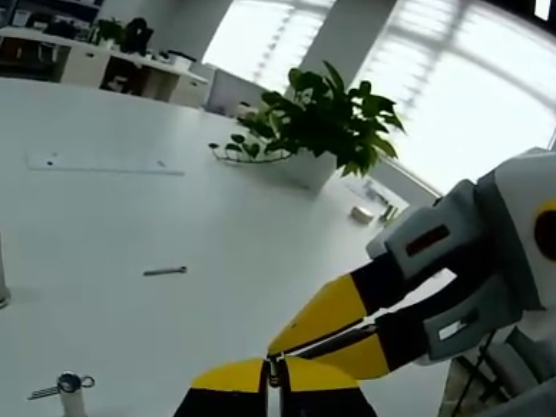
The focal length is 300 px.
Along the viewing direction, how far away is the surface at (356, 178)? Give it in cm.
157.1 cm or so.
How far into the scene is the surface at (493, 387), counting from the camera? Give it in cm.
Depth: 136.1 cm.
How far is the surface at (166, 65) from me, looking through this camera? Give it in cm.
286.6 cm from the camera.
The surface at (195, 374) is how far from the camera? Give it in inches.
Depth: 8.3 in.
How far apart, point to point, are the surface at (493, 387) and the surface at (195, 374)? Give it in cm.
Looks like 216.7 cm.
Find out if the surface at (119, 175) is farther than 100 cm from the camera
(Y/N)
N
